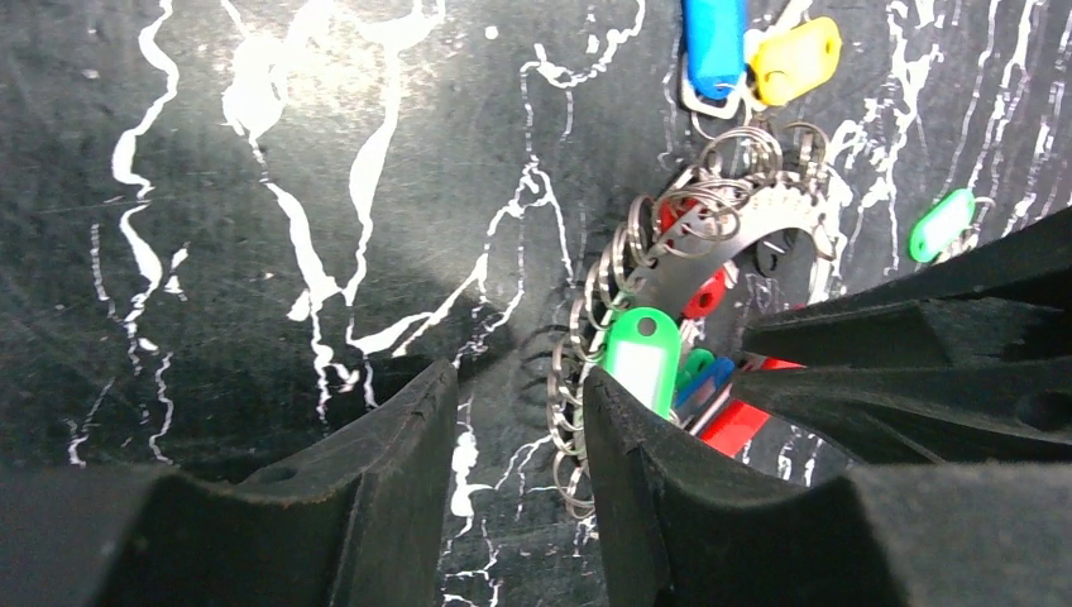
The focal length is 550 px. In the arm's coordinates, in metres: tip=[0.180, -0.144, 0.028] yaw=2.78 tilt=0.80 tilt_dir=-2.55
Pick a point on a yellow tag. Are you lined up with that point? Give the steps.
Yellow tag: pixel (794, 62)
Spot straight below the gripper: (492, 358)
Gap right in the picture ≈ 0.113 m
Gap up in the picture ≈ 0.091 m
Picture right, in the arm's axes = (cos(yaw), sin(yaw)) = (cos(2.78), sin(2.78)) = (-0.935, 0.354)
Picture up, in the arm's axes = (-sin(yaw), cos(yaw)) = (-0.354, -0.935)
Move = gap right × picture right + gap up × picture up = 0.113 × (-0.935, 0.354) + 0.091 × (-0.354, -0.935) = (-0.138, -0.045) m
New position = tip + move = (0.180, -0.144) + (-0.138, -0.045) = (0.042, -0.189) m
Distance to move = √((-0.138)² + (-0.045)²) = 0.145 m
Lined up (within 0.02 m)? 0.145 ≥ 0.02, so no
